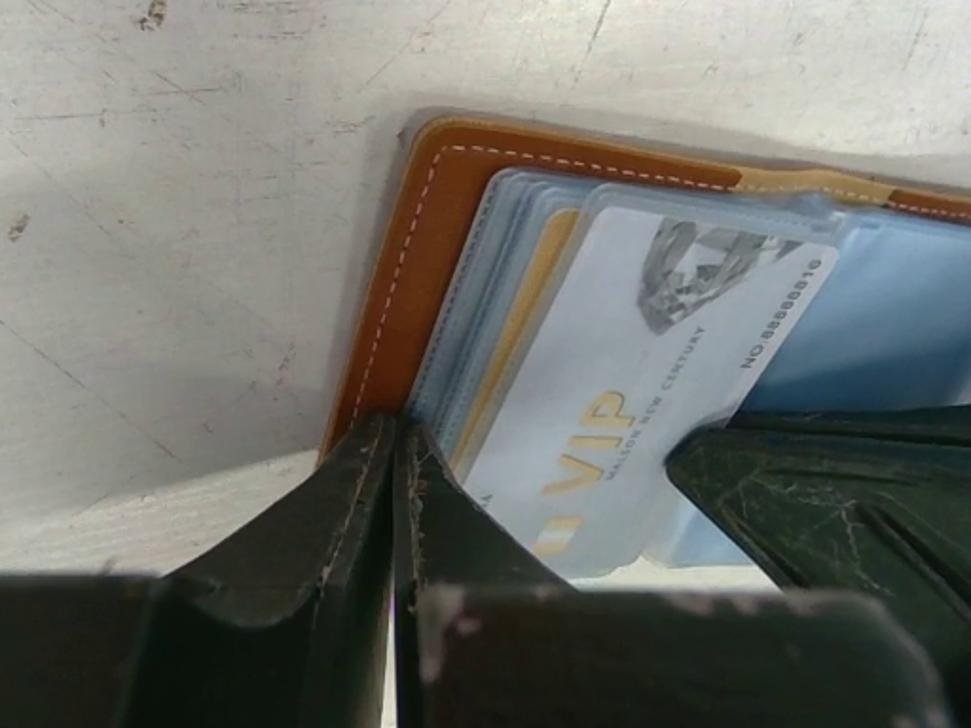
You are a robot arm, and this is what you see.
> Determine whether the gripper is lined up with the white VIP card at (691, 272) to a tolerance of 2cm.
No
> What is the remaining forward travel for the fingers to reach the white VIP card at (691, 272)?
1.6cm
